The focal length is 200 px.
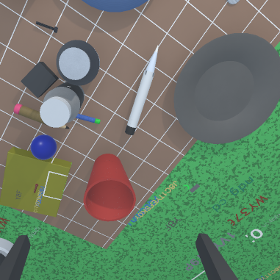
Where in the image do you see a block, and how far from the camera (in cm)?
(40, 79), 25.7 cm

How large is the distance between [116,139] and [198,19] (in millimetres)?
210

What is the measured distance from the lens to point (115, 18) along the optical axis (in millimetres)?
266

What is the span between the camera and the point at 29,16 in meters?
0.242

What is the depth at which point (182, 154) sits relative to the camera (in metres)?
0.366

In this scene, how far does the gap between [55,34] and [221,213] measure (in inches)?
17.31

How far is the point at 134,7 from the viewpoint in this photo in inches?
9.95

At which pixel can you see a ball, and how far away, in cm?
(43, 147), 27.5 cm

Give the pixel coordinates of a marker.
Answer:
(141,95)

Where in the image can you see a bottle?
[60, 106]

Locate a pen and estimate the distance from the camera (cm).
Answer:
(88, 118), 30.3 cm

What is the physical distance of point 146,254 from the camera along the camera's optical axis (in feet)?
1.469

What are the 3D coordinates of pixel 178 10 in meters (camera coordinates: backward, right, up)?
(-0.279, 0.051, 0.178)

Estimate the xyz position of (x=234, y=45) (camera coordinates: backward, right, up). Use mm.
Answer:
(-301, 129, 132)

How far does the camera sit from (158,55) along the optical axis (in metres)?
0.296

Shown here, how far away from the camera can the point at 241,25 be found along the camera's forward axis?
0.997 ft

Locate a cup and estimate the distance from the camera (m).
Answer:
(109,192), 0.321 m

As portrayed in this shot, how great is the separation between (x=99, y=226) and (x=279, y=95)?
1.256 feet

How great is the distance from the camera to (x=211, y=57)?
0.302 metres
